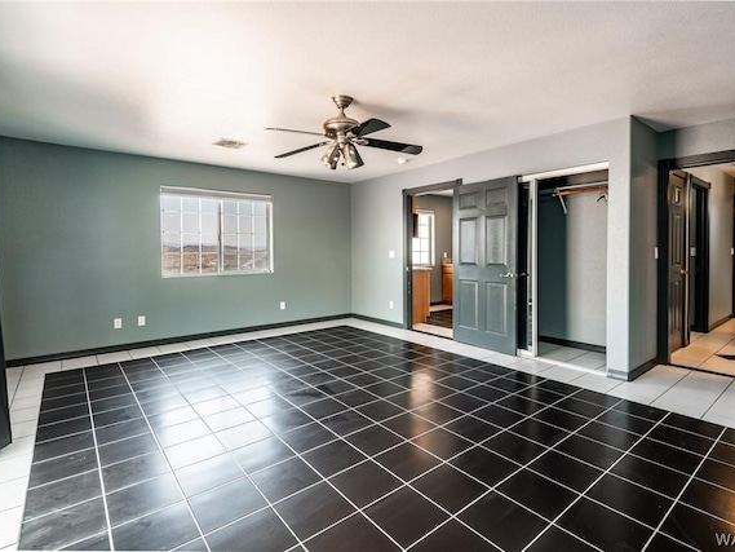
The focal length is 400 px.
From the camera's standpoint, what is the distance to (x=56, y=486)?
2.21 meters

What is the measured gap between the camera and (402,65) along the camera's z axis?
266cm

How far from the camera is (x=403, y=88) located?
120 inches

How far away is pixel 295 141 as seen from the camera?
453 cm

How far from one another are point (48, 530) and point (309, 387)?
6.82 ft

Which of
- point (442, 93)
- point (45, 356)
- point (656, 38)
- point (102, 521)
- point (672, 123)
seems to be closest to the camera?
point (102, 521)

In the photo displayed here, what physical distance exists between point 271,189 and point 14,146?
3.01m

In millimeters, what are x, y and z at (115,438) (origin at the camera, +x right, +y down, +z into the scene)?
(-1719, 1113, 2774)

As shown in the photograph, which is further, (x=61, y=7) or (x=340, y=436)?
(x=340, y=436)

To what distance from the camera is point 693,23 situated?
216 centimetres

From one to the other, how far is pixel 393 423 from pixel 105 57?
3114 mm

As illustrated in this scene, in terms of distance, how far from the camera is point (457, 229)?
209 inches

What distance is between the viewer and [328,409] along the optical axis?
10.5 feet

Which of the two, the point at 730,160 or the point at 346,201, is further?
the point at 346,201

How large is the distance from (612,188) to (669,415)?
206 cm

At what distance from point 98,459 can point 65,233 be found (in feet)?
10.9

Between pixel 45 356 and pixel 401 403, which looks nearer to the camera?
pixel 401 403

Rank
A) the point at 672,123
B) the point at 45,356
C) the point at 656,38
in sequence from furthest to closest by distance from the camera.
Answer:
the point at 45,356, the point at 672,123, the point at 656,38

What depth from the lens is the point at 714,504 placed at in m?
1.92

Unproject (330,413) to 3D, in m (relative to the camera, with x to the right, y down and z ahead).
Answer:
(-0.29, 1.07, 3.12)

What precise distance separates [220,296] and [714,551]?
5658 millimetres

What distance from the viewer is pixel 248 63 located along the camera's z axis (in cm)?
269

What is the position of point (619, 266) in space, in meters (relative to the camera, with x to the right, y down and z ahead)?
(2.42, -0.09, 3.78)
